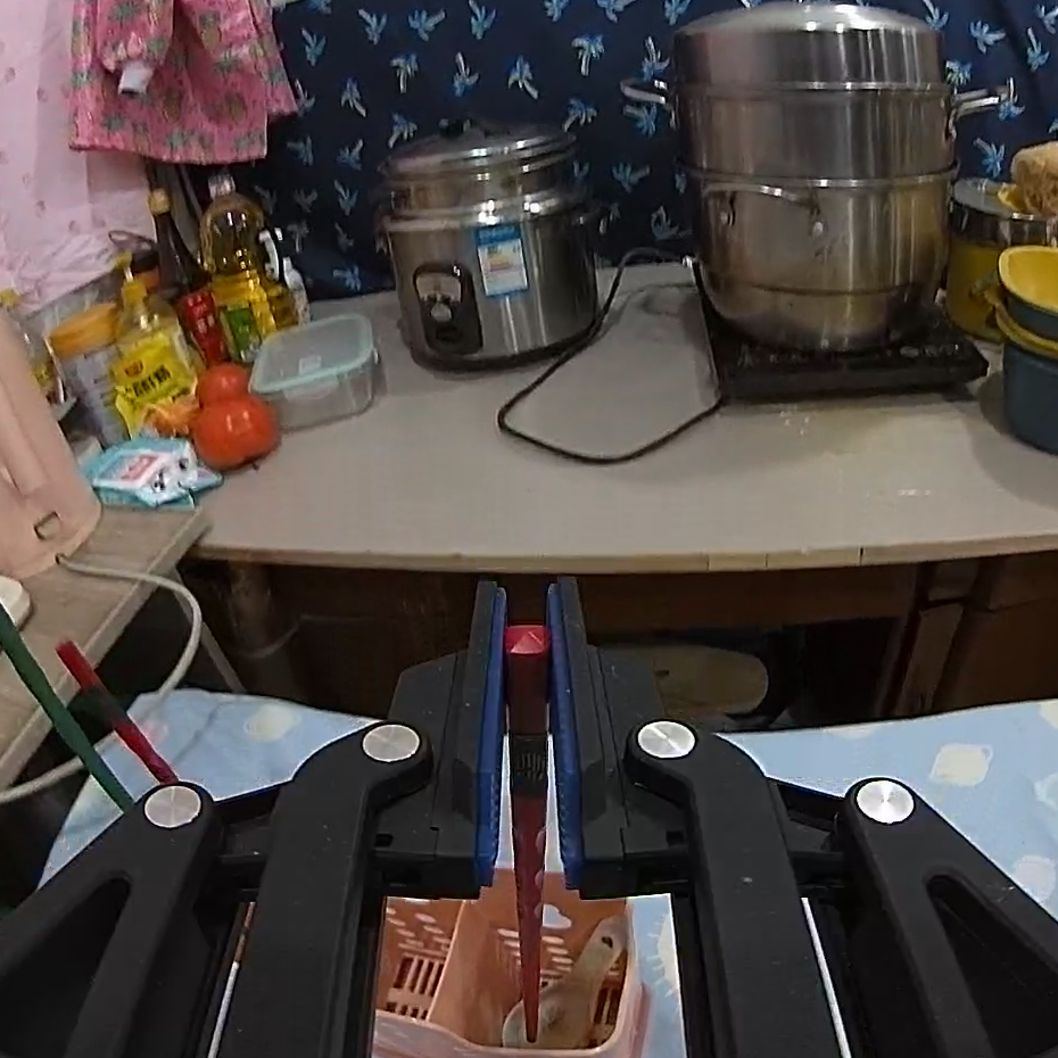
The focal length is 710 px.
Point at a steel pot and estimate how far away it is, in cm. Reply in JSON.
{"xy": [482, 208], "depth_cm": 72.6}
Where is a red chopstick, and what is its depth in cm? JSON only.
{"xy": [79, 664], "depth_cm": 22.5}
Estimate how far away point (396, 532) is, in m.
0.579
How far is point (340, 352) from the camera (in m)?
0.781
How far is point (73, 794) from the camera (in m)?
0.415
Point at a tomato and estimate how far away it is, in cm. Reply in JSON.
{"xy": [237, 429], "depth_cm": 69.8}
